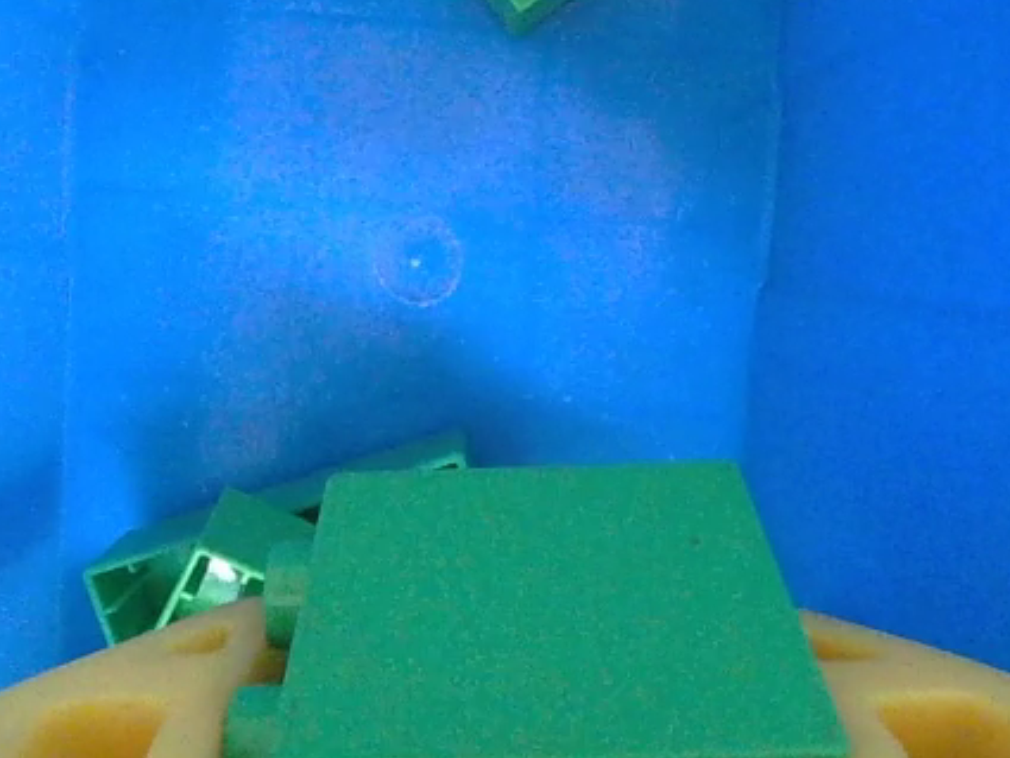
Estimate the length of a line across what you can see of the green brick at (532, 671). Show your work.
True span ≈ 3.6 cm
Edge pixels: (288, 671), (818, 671)
Span in pixels = 818 - 288 = 530 px
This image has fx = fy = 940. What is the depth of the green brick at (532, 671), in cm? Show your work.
Depth = focal length · true span / span in pixels = 940 · 3.6 / 530 = 6.4 cm
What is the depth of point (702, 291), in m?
0.17
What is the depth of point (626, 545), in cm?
7.4
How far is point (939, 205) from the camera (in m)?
0.12
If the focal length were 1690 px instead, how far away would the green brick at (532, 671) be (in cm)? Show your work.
Depth = focal length · true span / span in pixels = 1690 · 3.6 / 530 = 11.5 cm
